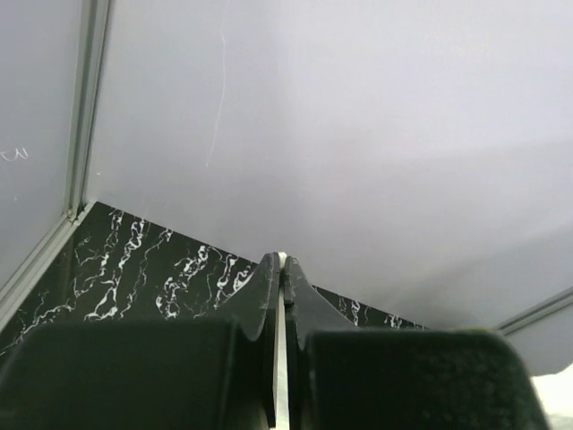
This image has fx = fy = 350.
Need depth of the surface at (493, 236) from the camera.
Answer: About 786 mm.
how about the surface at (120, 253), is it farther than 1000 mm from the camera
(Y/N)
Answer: N.
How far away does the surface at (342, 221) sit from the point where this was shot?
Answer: About 791 mm.
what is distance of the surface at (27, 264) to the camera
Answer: About 648 mm.
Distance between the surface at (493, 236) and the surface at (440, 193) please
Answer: About 196 mm.
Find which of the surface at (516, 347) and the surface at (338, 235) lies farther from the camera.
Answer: The surface at (338, 235).
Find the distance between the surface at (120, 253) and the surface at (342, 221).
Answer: About 492 mm.
